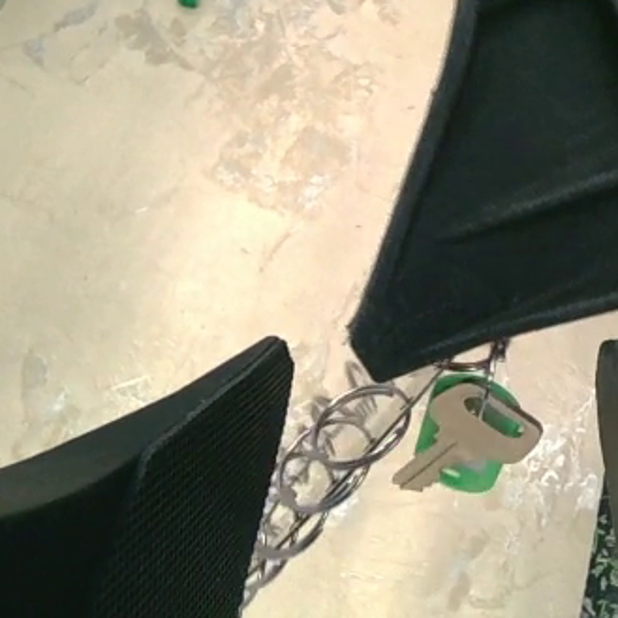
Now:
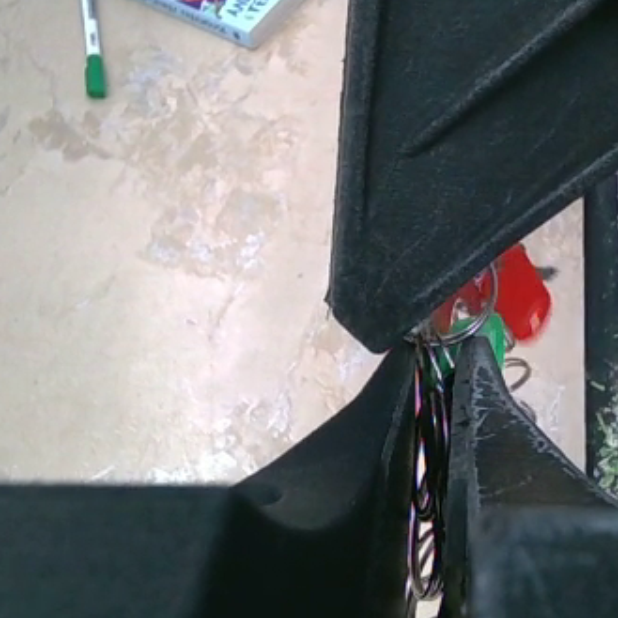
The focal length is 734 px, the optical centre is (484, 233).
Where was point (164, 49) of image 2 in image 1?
out of view
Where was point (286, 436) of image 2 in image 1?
[320, 383]
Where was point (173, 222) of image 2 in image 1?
[242, 147]
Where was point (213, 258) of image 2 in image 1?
[276, 191]
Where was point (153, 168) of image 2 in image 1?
[231, 88]
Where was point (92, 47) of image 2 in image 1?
out of view
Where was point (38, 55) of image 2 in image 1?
out of view
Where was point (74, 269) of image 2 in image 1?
[138, 173]
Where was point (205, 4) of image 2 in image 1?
out of view
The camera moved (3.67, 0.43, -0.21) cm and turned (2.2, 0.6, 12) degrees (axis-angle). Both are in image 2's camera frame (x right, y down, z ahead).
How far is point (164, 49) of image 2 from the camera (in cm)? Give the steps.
In image 1: out of view, so can't triangulate
Depth ≈ 59.0 cm
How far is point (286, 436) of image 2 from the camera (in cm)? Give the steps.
In image 1: (320, 383)
Lens distortion: small
With the camera's turn undone = (320, 383) rotated by (-2.2, -0.6, -12) degrees = (349, 445)
Shift in x = 349 - 286 = 63 px
Pixels from centre = 349 - 484 = -135 px
Depth = (focal length · move right - pixels from centre · move ahead) / shift = (734 · 3.67 - (-135) · (-0.21)) / 63 = (2693.78 - 28.35) / 63 = 2665.43 / 63 = 42.3 cm
